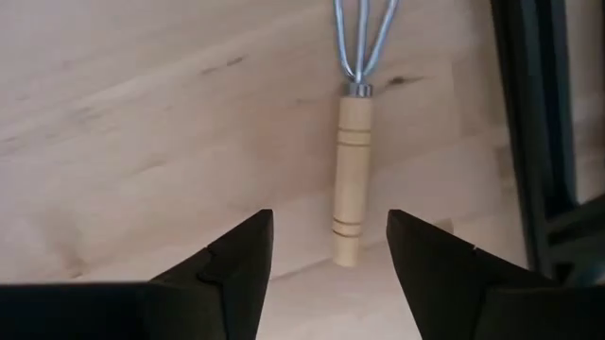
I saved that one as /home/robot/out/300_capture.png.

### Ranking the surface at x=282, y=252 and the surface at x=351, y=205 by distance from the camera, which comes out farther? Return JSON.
{"estimate": "surface at x=282, y=252"}

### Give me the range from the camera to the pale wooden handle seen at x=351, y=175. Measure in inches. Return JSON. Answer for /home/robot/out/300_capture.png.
{"estimate_in": 6.4}

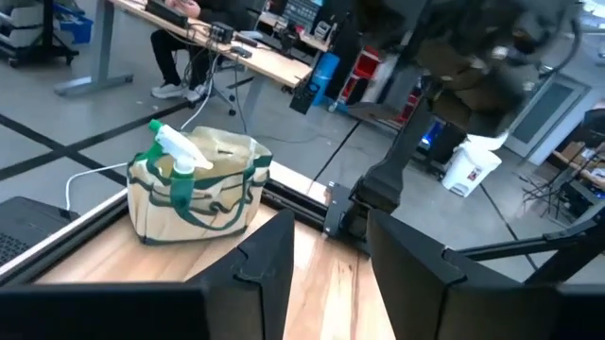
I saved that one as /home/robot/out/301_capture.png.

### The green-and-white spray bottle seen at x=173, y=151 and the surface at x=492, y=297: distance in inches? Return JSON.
{"estimate_in": 16.1}

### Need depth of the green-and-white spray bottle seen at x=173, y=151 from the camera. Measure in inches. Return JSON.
{"estimate_in": 15.7}

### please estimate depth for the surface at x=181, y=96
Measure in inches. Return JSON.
{"estimate_in": 114.5}

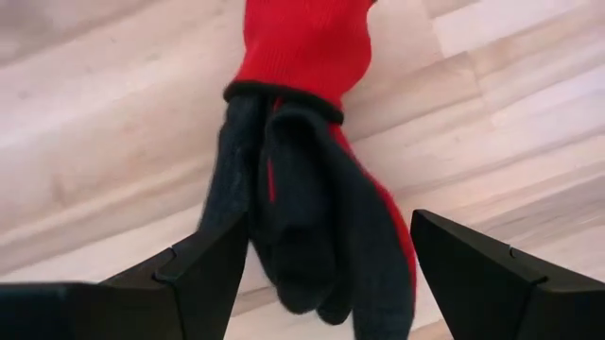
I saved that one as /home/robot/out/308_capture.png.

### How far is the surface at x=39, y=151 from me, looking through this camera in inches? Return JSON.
{"estimate_in": 6.9}

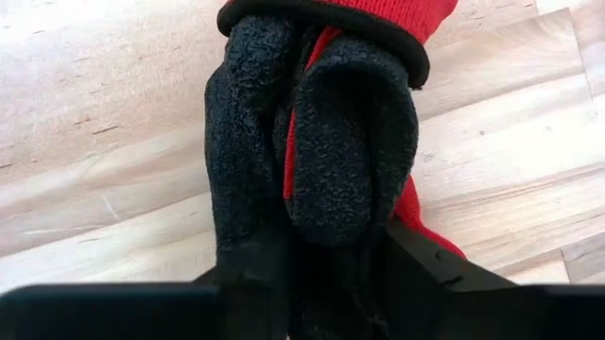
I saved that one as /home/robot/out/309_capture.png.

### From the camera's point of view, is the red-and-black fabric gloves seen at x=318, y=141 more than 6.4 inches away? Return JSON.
{"estimate": false}

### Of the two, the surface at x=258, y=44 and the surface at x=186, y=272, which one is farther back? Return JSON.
{"estimate": "surface at x=186, y=272"}

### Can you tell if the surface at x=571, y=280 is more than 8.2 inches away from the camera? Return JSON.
{"estimate": false}

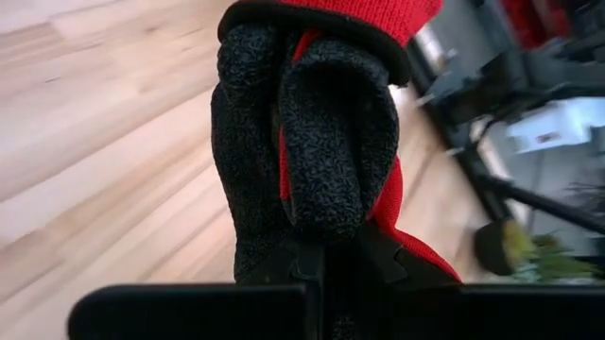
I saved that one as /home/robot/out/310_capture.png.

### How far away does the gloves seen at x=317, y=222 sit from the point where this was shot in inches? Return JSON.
{"estimate_in": 3.0}

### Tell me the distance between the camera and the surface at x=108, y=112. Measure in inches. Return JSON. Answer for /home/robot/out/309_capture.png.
{"estimate_in": 4.3}

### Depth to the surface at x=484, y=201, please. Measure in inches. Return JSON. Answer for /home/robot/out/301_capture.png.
{"estimate_in": 155.4}

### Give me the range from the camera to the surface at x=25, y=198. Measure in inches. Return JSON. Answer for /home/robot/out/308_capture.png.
{"estimate_in": 7.0}

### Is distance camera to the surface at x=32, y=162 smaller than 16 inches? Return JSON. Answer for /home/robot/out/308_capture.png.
{"estimate": true}

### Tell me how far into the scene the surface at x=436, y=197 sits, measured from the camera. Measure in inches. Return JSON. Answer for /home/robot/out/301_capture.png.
{"estimate_in": 134.0}

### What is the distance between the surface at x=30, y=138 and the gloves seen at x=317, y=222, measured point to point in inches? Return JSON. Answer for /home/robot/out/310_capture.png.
{"estimate_in": 8.7}

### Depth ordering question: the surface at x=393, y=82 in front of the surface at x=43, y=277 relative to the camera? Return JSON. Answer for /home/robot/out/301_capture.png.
{"estimate": true}

